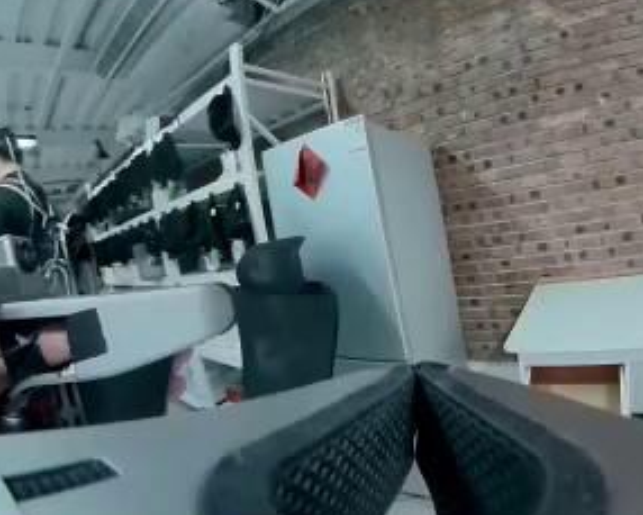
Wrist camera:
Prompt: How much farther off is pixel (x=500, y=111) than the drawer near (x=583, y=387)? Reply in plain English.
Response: Depth-wise, pixel (x=500, y=111) exceeds the drawer near (x=583, y=387) by 0.32m.

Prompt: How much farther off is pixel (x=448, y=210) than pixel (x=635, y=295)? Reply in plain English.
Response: Depth-wise, pixel (x=448, y=210) exceeds pixel (x=635, y=295) by 0.63m.

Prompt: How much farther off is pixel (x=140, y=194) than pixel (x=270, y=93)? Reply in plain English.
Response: Depth-wise, pixel (x=140, y=194) exceeds pixel (x=270, y=93) by 0.65m.

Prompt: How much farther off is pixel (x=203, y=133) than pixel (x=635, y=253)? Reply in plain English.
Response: Depth-wise, pixel (x=203, y=133) exceeds pixel (x=635, y=253) by 0.92m.

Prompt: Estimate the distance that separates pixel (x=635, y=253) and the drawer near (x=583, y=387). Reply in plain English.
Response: The 3D distance between pixel (x=635, y=253) and the drawer near (x=583, y=387) comes to 0.60m.

